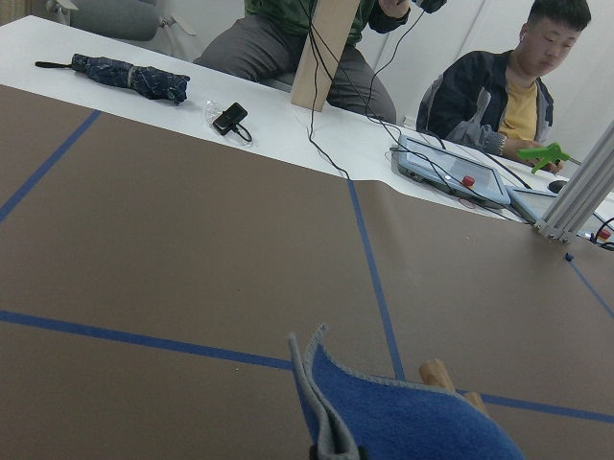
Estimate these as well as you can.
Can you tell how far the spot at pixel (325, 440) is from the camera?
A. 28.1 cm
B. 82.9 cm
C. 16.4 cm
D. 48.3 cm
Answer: C.
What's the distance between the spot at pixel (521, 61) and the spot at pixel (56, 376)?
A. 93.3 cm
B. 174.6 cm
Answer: B.
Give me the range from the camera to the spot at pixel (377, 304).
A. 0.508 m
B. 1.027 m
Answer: A.
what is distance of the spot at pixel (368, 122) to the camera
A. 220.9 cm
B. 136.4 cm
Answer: B.
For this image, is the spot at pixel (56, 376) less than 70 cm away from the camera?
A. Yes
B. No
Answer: A.
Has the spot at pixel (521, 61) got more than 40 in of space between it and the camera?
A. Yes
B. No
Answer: A.
